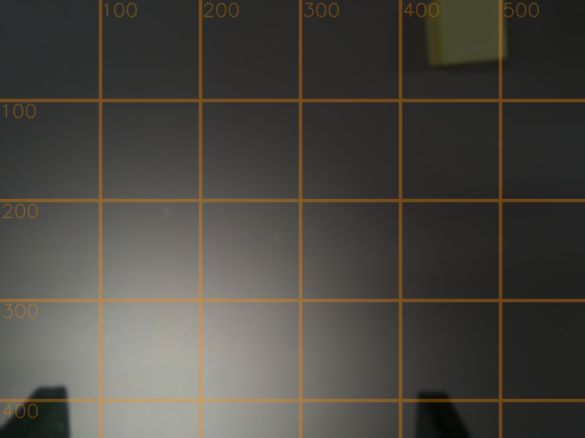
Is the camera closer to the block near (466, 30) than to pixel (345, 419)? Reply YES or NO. YES
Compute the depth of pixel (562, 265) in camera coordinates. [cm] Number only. 53.6
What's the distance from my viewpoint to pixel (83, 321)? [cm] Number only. 54.6
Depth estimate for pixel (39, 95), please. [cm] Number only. 49.8
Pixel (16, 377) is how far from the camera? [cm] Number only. 55.9
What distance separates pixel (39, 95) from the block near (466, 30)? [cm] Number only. 35.4
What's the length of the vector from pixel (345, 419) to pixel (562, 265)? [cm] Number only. 24.5
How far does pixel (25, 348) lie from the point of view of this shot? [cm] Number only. 55.3
